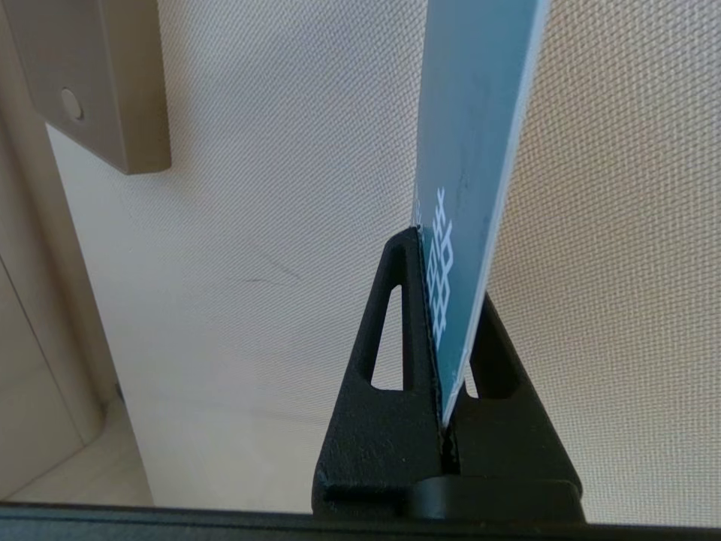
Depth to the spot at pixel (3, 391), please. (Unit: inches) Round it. 27 inches
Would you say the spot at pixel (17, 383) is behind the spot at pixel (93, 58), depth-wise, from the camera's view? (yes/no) yes
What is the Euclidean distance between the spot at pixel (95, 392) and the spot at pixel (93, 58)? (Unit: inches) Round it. 32 inches
